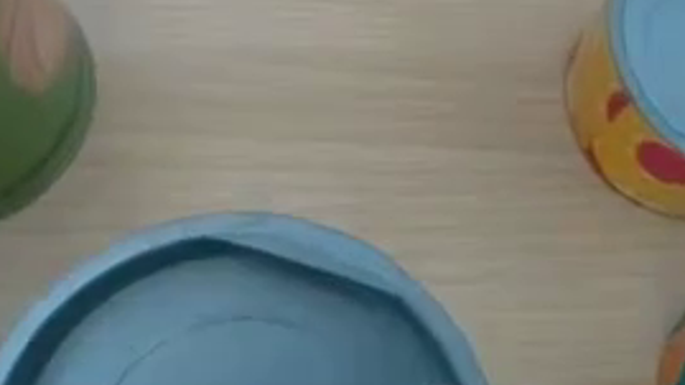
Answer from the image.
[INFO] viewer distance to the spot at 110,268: 105 mm
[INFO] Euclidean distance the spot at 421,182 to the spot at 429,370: 97 mm
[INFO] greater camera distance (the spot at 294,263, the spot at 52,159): the spot at 52,159
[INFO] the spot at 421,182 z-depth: 198 mm
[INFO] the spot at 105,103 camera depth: 200 mm
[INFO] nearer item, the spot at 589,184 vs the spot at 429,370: the spot at 429,370
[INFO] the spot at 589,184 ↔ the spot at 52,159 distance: 125 mm
